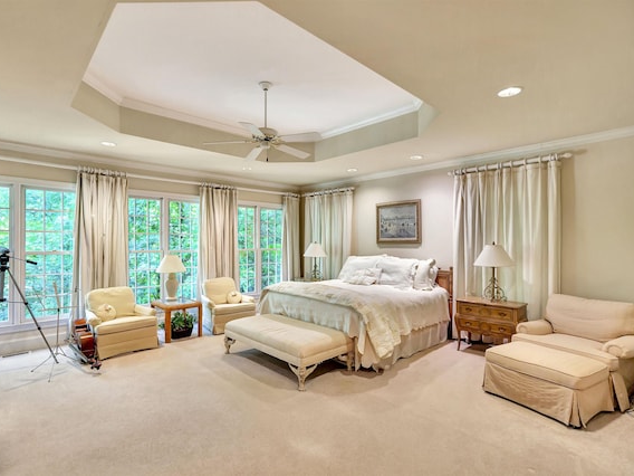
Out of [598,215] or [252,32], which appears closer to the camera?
[252,32]

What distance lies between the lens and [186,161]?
513cm

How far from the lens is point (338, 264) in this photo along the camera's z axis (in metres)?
6.64

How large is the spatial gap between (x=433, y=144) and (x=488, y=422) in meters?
3.00

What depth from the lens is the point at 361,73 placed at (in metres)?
3.21

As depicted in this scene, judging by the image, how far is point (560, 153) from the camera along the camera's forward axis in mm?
4162

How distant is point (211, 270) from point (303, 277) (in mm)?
2170

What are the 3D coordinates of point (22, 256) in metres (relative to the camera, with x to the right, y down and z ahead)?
(-3.78, 0.24, 4.33)

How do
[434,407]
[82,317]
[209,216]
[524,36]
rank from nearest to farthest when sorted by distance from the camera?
[524,36], [434,407], [82,317], [209,216]

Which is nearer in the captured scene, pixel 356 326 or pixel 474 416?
pixel 474 416

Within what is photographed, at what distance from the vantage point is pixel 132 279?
210 inches

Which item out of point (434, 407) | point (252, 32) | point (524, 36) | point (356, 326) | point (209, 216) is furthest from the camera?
point (209, 216)

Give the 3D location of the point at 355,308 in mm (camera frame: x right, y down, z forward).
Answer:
(402, 750, 3699)

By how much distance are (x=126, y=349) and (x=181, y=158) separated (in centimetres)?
264

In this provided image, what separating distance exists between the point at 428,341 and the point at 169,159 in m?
4.40

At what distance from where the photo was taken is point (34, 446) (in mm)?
2342

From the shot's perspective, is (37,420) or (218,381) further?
(218,381)

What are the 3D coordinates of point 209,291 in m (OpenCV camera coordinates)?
(-1.70, 0.83, 5.39)

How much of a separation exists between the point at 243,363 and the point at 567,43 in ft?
13.0

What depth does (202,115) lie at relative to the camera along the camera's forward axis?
4232 millimetres

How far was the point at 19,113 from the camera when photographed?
3155 mm

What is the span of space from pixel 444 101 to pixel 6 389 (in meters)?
4.77

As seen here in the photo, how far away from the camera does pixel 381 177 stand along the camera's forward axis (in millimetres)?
6103
